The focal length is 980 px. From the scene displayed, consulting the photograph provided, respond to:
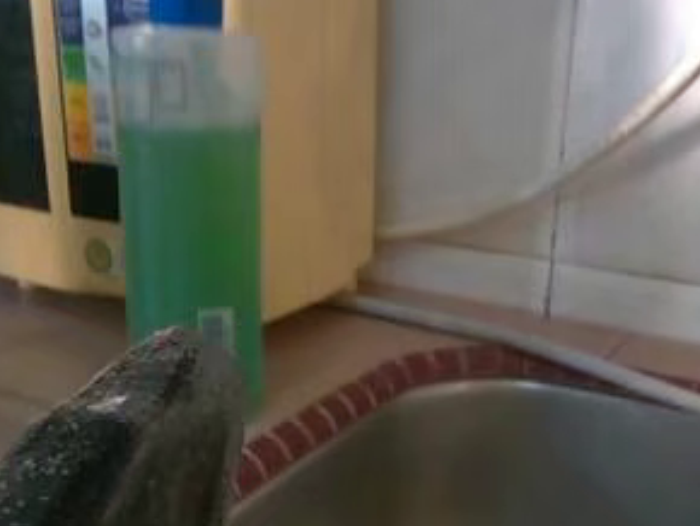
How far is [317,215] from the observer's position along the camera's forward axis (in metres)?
0.55

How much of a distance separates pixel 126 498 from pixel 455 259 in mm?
574

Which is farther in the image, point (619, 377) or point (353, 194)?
point (353, 194)

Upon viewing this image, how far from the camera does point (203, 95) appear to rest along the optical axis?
1.330 feet

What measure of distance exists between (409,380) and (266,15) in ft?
0.65

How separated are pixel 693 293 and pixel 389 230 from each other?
20.2 centimetres

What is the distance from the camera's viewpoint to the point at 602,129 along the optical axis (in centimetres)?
57.5

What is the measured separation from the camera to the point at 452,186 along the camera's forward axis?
24.77 inches

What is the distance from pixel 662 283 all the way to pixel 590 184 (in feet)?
0.24

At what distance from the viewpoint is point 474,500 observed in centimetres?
53.4

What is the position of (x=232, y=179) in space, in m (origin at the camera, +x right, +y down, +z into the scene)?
(-0.047, -0.034, 0.418)

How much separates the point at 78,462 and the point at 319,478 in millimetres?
392

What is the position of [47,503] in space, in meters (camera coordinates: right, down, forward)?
(-0.020, 0.016, 0.067)

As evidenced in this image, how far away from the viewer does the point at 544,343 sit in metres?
0.54

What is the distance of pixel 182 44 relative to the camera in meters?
0.40

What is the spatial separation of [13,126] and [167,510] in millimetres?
525

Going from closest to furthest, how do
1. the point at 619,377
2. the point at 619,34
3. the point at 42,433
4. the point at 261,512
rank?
1. the point at 42,433
2. the point at 261,512
3. the point at 619,377
4. the point at 619,34

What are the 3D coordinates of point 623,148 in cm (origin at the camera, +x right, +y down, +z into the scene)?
(16.4, -6.9, 57.0)

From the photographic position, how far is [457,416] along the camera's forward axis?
528 millimetres

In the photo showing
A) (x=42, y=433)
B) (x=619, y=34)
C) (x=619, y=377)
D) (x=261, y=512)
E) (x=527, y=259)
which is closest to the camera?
(x=42, y=433)

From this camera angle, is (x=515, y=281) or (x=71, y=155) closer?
(x=71, y=155)

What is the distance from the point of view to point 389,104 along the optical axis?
0.64m

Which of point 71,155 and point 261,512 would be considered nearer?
point 261,512
